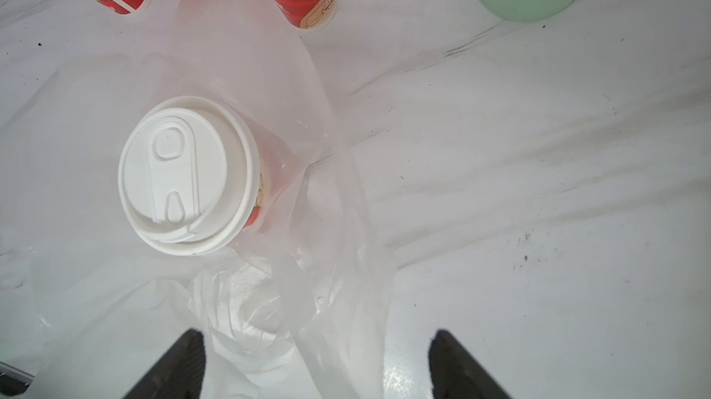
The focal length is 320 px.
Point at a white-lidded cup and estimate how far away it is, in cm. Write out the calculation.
Location: (189, 167)
Edge pixels: (118, 176), (261, 176)
Apparent size = 261 - 118 = 143 px
Real size ~ 8.4 cm
Depth = focal length * real size / apparent size = 320 * 8.4 / 143 = 18.8 cm
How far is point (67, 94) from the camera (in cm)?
42.5
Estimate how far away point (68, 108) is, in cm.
42.3
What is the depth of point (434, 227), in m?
0.318
